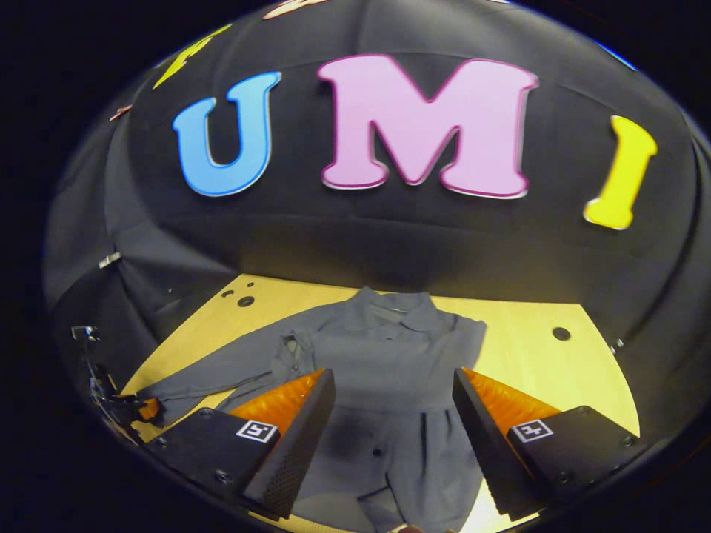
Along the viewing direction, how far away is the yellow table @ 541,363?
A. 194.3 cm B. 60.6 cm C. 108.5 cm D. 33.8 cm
D
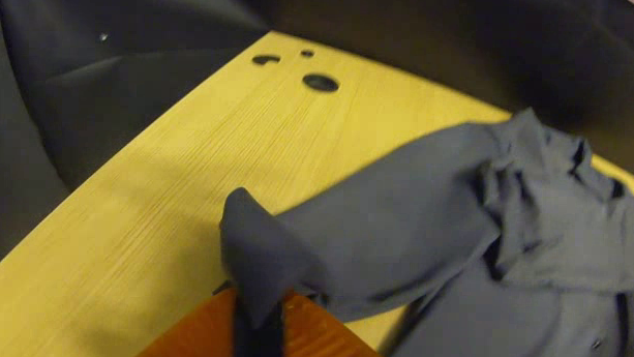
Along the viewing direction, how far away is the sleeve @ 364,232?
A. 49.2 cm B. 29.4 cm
B
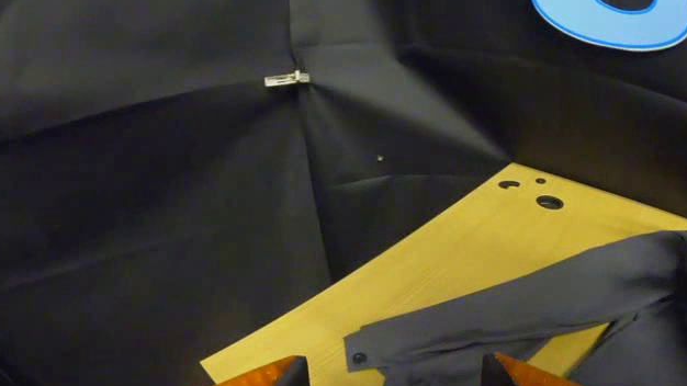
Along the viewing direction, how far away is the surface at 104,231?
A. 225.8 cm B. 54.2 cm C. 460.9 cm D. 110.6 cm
B
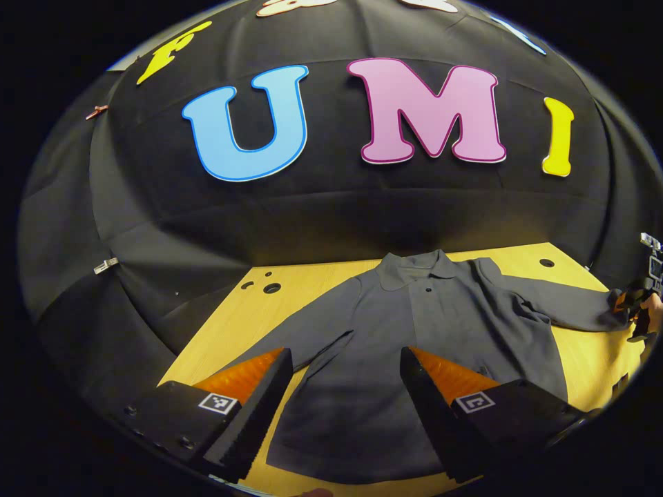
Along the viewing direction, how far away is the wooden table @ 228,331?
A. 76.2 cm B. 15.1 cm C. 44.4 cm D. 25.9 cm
C
